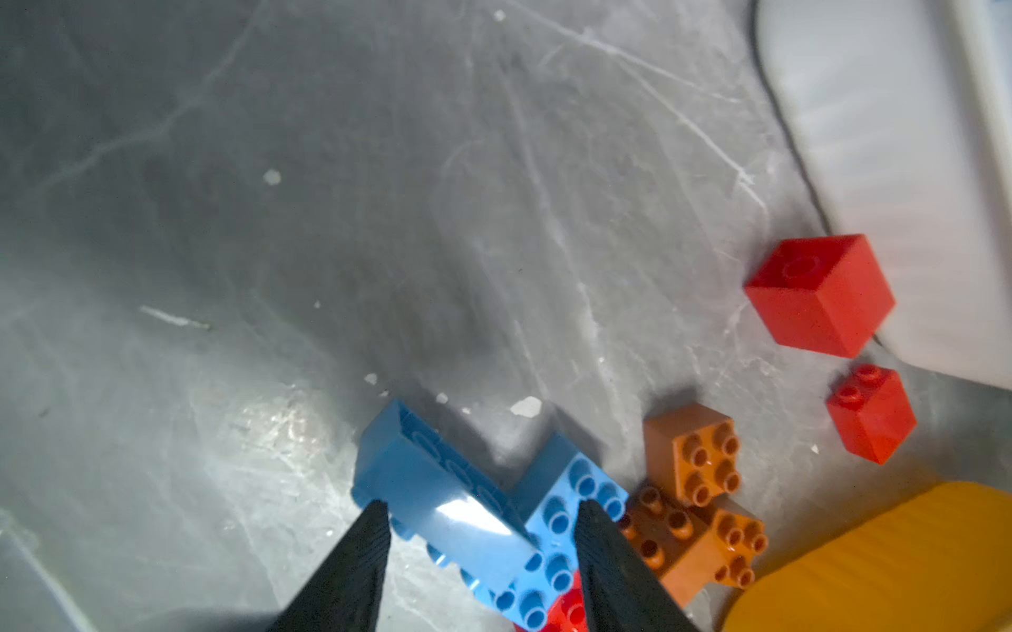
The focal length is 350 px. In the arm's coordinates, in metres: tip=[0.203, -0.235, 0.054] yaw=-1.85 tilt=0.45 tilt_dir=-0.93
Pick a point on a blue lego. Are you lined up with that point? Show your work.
Blue lego: at (448, 503)
Where the gripper would land: (471, 490)
Gap right in the picture ~ -0.007 m
Gap up in the picture ~ -0.003 m
Picture right, in the arm's axes = (cos(yaw), sin(yaw)) = (cos(-1.85), sin(-1.85)) = (-0.276, -0.961)
Picture up, in the arm's axes = (-sin(yaw), cos(yaw)) = (0.961, -0.276)
Move = gap right * picture right + gap up * picture up = -0.007 * (-0.276, -0.961) + (-0.003) * (0.961, -0.276) = (-0.001, 0.008) m
Goal = tip + move = (0.203, -0.235) + (-0.001, 0.008) = (0.202, -0.227) m
Length of the move = sqrt((-0.001)**2 + 0.008**2) = 0.008 m
Lined up (within 0.02 m)? 0.008 < 0.02, so yes
